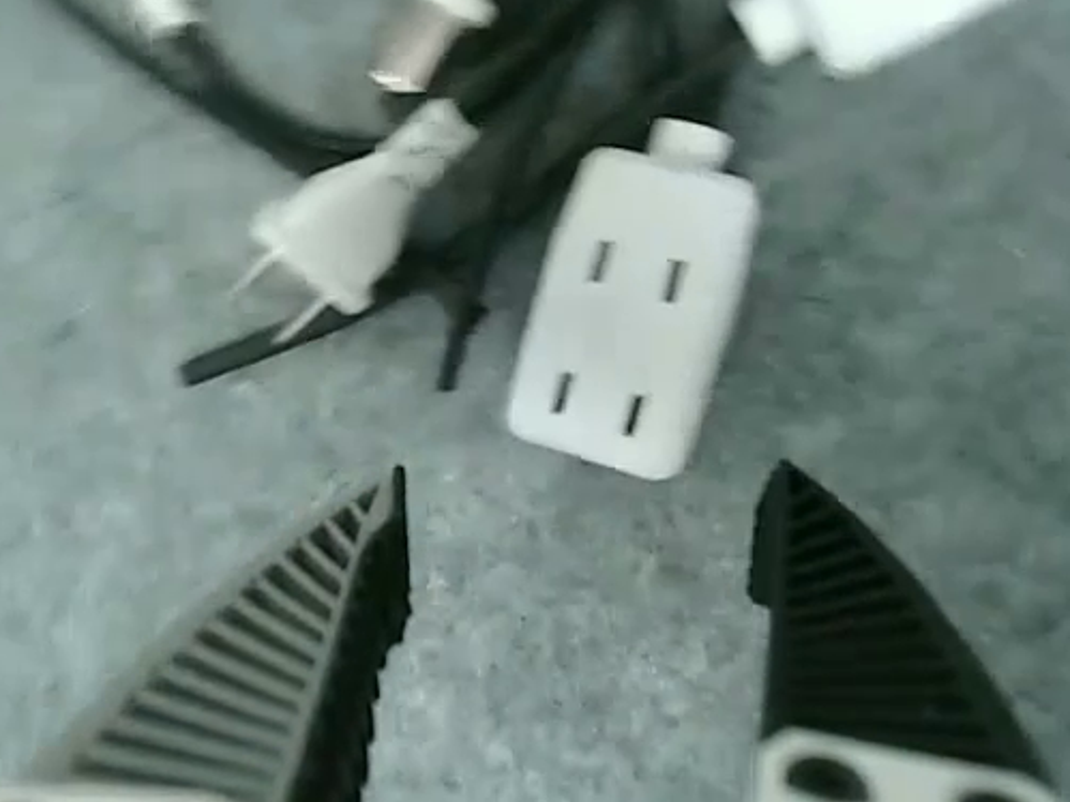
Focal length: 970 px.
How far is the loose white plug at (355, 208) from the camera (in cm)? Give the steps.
Actual size: about 2.0 cm
Opposite edges: (329, 167), (392, 264)
Size in the image = sqrt((392 - 329)^2 + (264 - 167)^2) = 116 px
Distance = focal length * actual size / size in the image = 970 * 2.0 / 116 = 16.7 cm
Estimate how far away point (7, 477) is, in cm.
22.9
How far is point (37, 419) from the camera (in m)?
0.23
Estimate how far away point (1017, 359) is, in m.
0.15
